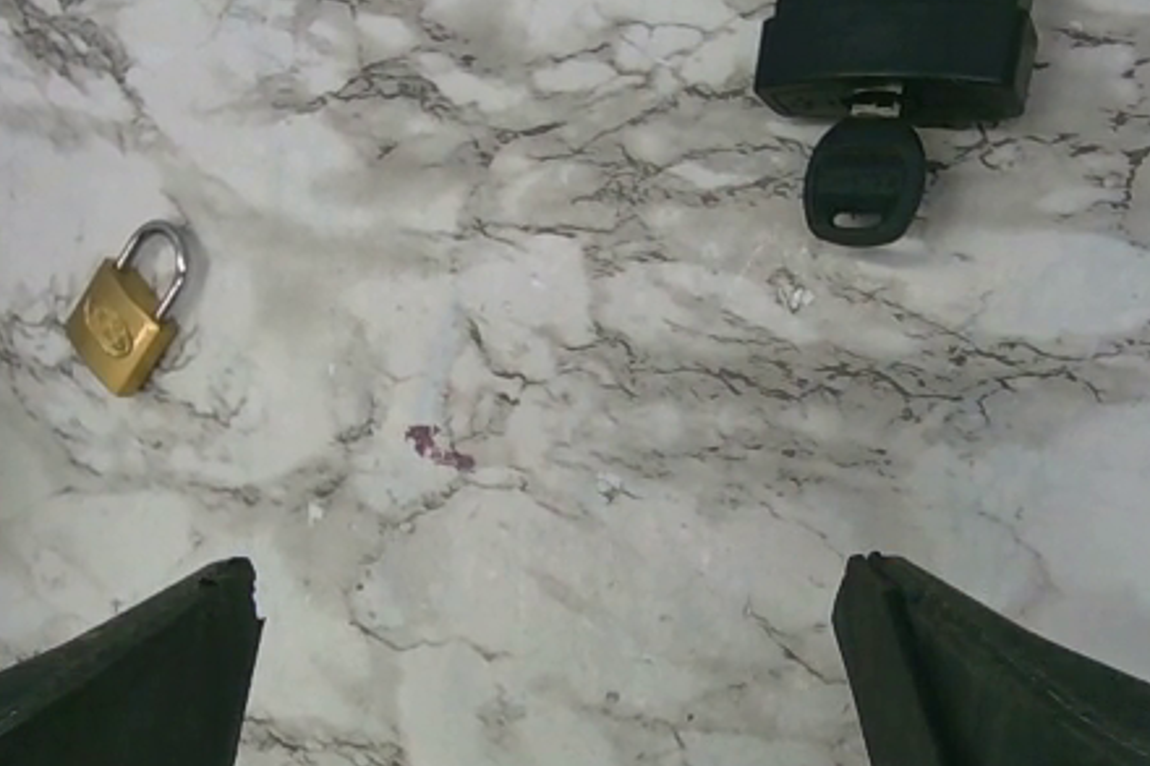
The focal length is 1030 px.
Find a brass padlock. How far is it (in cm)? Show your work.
Location: (121, 328)
Opposite edges: (92, 369), (181, 236)
Size in the image = √((181 − 92)² + (369 − 236)²) = 160 px
Real size ≈ 5.6 cm
Depth = focal length × real size ÷ size in the image = 1030 × 5.6 ÷ 160 = 36.0 cm
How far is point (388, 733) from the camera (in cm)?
30.7
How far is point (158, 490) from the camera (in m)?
0.35
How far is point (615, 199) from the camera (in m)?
0.27
